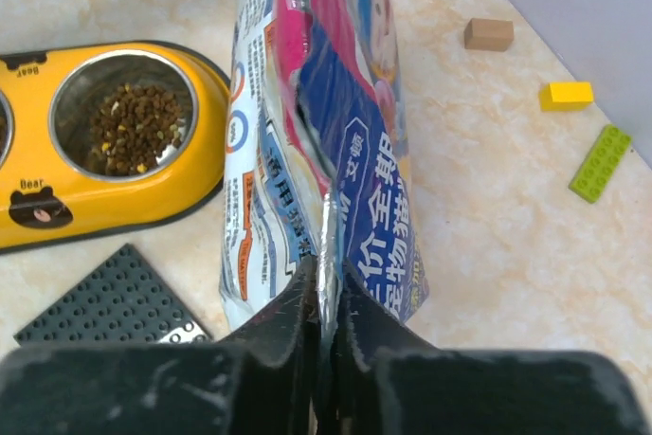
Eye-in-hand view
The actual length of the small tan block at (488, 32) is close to 5.5 cm.
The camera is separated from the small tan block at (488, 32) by 47.3 cm.
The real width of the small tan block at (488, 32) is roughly 3.3 cm.
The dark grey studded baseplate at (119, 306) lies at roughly 38.6 cm from the camera.
